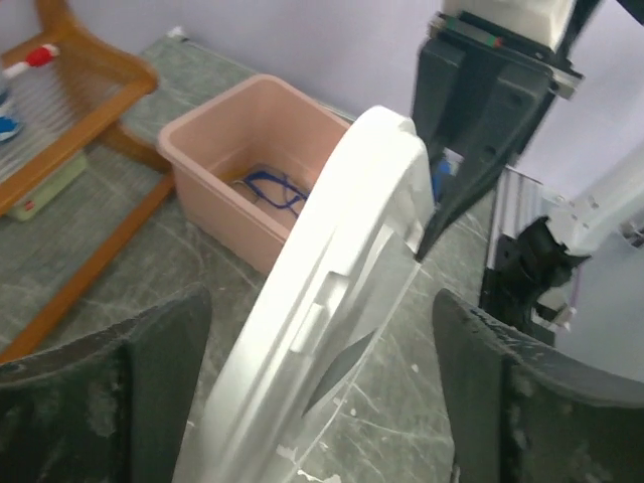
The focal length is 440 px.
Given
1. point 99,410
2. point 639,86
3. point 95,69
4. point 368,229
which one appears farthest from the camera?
point 639,86

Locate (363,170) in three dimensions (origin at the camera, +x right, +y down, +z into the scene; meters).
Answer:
(0.012, -0.019, 0.119)

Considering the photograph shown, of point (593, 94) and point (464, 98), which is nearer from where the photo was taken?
point (464, 98)

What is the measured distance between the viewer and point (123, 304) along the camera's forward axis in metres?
0.528

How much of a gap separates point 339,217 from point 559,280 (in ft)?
1.865

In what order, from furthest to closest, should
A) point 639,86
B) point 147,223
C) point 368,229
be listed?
point 639,86
point 147,223
point 368,229

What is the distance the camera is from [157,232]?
595mm

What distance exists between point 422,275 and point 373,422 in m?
0.236

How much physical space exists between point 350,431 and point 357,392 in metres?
0.046

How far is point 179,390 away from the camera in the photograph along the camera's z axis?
0.400 ft

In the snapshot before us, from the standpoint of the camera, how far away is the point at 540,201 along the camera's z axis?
83.2cm

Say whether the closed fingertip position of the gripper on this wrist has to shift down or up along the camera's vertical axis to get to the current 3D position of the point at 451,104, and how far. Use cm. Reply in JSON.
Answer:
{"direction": "up", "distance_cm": 9.3}

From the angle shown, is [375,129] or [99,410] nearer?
[99,410]

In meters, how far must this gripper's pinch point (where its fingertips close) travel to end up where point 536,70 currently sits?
0.148

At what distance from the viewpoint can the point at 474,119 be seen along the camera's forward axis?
242 millimetres

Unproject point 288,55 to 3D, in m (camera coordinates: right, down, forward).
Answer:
(-0.065, -0.362, 0.851)

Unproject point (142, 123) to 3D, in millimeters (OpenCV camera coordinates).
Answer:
(-285, -188, 701)

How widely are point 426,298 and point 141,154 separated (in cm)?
46.6

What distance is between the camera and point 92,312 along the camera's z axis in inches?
20.25

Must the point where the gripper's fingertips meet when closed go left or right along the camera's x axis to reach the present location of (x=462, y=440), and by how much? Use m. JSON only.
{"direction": "right", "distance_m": 0.037}

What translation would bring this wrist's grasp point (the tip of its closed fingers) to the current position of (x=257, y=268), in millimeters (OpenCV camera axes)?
(-86, 17, 438)

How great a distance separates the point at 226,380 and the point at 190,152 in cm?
48.7

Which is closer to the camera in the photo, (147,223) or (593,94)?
(147,223)

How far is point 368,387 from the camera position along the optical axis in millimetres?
540

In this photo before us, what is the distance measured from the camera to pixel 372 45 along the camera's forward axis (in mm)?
775

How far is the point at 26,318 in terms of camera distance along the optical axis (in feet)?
1.619

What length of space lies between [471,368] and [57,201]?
62.1 centimetres
